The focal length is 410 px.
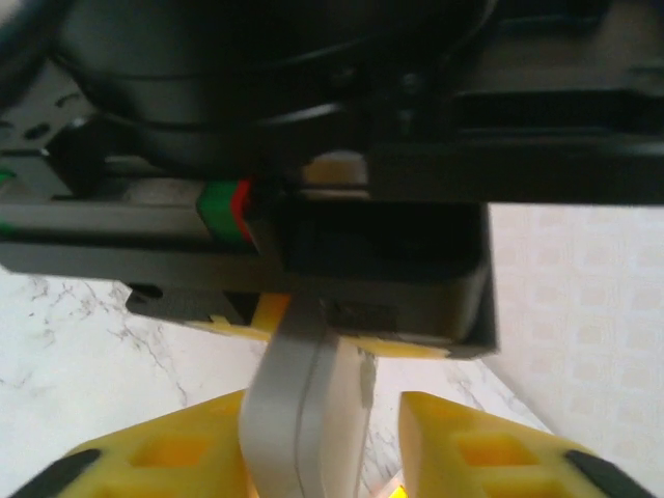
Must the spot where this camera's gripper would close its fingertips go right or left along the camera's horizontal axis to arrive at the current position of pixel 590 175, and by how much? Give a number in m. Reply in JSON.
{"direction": "right", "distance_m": 0.024}

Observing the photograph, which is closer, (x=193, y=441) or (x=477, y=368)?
(x=193, y=441)

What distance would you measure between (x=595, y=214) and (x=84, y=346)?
494 mm

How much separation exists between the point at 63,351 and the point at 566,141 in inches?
12.63

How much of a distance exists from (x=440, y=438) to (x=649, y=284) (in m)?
0.48

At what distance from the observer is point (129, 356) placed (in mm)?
296

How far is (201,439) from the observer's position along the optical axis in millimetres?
69

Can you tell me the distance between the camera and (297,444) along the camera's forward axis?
0.07 metres

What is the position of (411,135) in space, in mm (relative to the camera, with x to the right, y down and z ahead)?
(8, -12, 41)

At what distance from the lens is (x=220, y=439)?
0.07 m

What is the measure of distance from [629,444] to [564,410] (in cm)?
7.1

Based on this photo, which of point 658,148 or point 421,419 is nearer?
point 658,148

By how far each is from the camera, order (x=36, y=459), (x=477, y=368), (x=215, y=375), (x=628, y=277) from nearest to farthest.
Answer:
(x=36, y=459), (x=215, y=375), (x=628, y=277), (x=477, y=368)

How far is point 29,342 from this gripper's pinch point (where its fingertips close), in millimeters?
265

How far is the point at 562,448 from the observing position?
0.210ft

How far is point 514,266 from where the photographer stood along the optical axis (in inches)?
19.59

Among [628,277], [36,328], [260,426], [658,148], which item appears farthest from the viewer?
[628,277]

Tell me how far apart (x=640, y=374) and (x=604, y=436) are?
0.10 metres

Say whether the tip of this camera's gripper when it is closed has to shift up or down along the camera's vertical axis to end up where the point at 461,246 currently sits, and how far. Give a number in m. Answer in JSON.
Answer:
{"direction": "up", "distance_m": 0.037}

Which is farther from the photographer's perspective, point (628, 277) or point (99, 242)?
point (628, 277)

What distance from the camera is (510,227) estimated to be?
488mm

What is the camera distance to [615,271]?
1.438 ft

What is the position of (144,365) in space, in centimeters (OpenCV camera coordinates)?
(-13.7, 8.3, 29.7)

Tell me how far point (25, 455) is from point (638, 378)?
22.11 inches

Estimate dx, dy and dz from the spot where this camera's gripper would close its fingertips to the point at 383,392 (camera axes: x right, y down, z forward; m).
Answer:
(0.051, 0.104, 0.313)

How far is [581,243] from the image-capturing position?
450 mm

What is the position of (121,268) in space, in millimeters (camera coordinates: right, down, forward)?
(-29, 2, 56)
